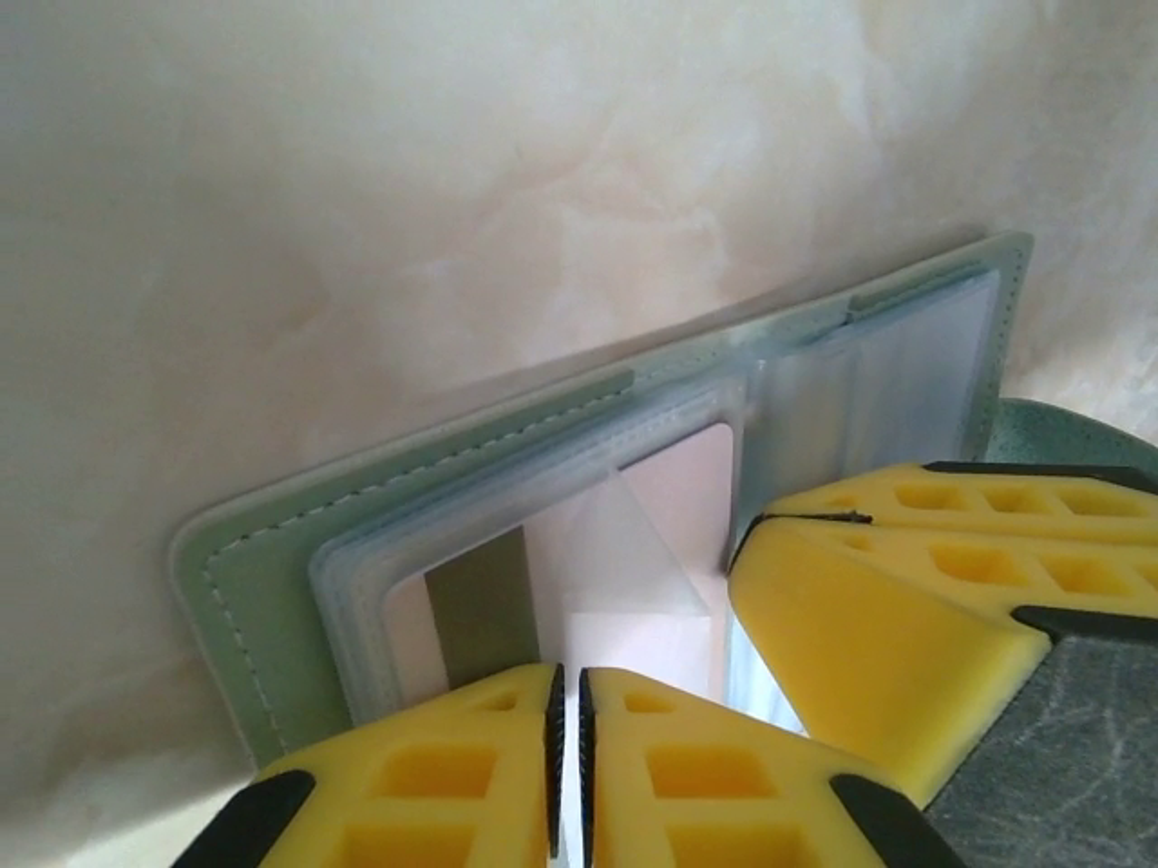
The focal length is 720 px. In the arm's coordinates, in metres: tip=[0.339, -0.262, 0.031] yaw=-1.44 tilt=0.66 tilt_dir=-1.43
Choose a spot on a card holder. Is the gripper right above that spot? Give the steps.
Card holder: pixel (245, 588)
Spot straight below the gripper: (538, 666)
Error right in the image ≈ -0.033 m
Error up in the image ≈ 0.026 m
Image right, in the arm's axes = (cos(yaw), sin(yaw)) = (cos(-1.44), sin(-1.44)) = (0.130, -0.991)
Image up, in the arm's axes = (-sin(yaw), cos(yaw)) = (0.991, 0.130)
Move = error right × image right + error up × image up = -0.033 × (0.130, -0.991) + 0.026 × (0.991, 0.130) = (0.021, 0.036) m
Target = tip + move = (0.339, -0.262) + (0.021, 0.036) = (0.360, -0.226) m
Length of the move = √(0.021² + 0.036²) = 0.042 m
Lined up (within 0.02 m)? 0.042 ≥ 0.02, so no
